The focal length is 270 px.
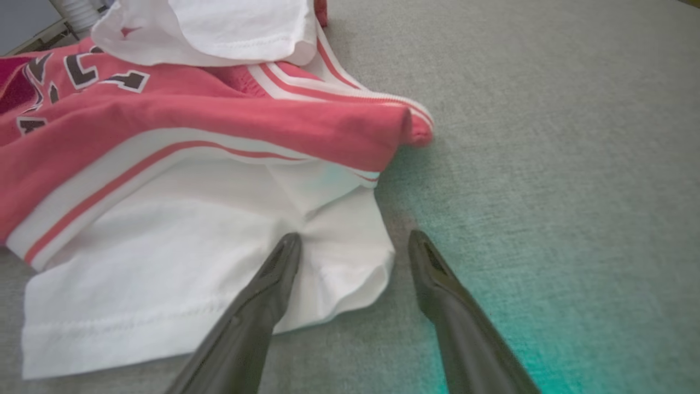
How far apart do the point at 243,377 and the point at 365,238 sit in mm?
56

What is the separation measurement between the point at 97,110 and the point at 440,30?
0.197m

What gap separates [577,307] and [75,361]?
167 millimetres

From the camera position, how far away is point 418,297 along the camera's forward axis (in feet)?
0.287

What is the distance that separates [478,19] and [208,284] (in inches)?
9.11

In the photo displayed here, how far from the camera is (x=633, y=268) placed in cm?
8.4

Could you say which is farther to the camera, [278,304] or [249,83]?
[249,83]

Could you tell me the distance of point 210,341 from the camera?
0.211 ft

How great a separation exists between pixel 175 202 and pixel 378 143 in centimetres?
8.8

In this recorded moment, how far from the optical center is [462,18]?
7.39 inches

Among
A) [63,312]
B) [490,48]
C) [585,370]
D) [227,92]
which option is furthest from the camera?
[490,48]

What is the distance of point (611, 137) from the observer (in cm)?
11.2

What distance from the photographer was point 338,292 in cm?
8.8

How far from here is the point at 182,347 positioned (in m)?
0.088

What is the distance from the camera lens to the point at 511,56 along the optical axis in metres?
0.151

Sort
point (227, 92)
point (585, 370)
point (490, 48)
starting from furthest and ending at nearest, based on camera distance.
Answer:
point (490, 48) > point (227, 92) > point (585, 370)

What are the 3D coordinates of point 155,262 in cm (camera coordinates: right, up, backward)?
(-7.5, -1.7, -10.3)

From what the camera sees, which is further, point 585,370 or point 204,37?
point 204,37

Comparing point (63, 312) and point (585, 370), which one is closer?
point (585, 370)

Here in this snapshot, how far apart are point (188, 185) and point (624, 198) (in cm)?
17.3

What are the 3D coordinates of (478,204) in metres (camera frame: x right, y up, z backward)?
(0.048, 0.005, -0.102)

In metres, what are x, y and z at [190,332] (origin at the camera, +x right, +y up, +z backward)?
(-0.054, -0.038, -0.090)

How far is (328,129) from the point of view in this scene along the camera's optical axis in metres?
0.087
